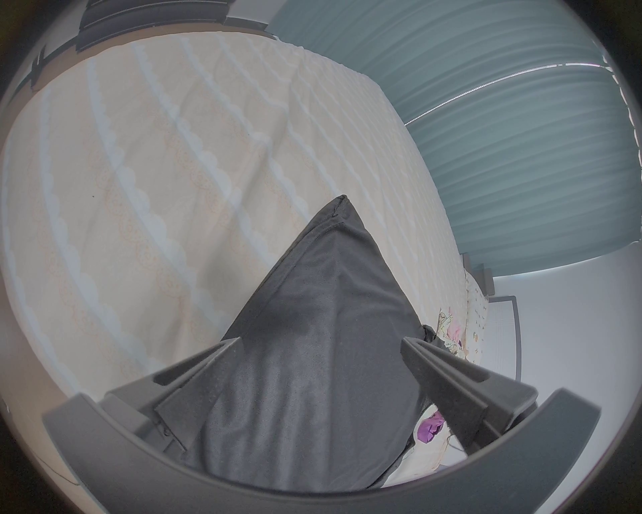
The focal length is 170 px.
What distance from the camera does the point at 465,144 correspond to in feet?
2.94

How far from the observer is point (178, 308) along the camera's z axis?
4.48 inches

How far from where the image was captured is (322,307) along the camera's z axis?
19.8 centimetres

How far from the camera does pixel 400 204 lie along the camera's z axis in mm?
432

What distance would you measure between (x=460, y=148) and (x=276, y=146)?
148.0 cm

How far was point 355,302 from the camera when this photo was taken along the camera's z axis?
23.6 cm

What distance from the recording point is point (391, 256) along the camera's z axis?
343 mm

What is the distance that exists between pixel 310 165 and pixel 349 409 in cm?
36.1

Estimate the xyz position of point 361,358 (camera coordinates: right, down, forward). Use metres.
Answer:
(0.061, 0.148, 0.232)

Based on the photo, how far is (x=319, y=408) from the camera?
169mm

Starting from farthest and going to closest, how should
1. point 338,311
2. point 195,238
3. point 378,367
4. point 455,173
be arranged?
1. point 455,173
2. point 378,367
3. point 338,311
4. point 195,238

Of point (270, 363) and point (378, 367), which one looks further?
point (378, 367)

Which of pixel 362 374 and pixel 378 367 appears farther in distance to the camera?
pixel 378 367

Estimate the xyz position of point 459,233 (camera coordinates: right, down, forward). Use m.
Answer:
(1.319, -0.233, 1.374)

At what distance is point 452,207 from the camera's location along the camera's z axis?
126.6cm

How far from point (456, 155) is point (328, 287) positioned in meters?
1.52

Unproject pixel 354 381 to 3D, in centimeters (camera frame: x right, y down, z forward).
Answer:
(4.9, 17.7, 21.6)

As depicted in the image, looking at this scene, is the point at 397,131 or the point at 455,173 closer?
the point at 397,131

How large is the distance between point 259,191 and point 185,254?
10.0 centimetres

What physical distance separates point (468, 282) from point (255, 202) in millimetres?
1619

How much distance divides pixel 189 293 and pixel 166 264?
3.1 cm

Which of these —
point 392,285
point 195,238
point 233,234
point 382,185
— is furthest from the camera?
point 382,185

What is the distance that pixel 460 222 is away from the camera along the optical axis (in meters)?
1.30
